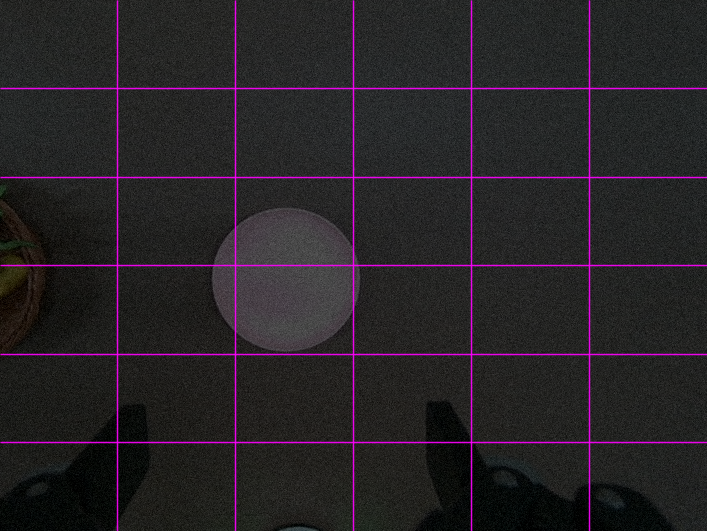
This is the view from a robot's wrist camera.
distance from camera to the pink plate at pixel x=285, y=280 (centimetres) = 65
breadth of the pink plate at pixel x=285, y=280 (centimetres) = 20
